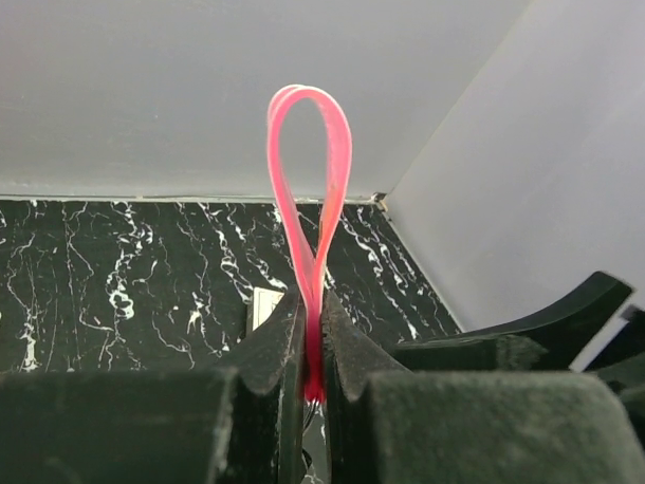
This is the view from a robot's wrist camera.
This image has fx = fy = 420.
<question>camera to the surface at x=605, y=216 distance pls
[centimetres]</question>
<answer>59 cm</answer>
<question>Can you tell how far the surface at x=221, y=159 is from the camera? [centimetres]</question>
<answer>67 cm</answer>
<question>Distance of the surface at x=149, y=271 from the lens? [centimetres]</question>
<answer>54 cm</answer>
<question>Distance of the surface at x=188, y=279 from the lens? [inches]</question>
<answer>22 in</answer>
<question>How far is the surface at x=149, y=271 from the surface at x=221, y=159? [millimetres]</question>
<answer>223 mm</answer>
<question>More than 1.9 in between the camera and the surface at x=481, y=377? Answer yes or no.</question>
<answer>no</answer>
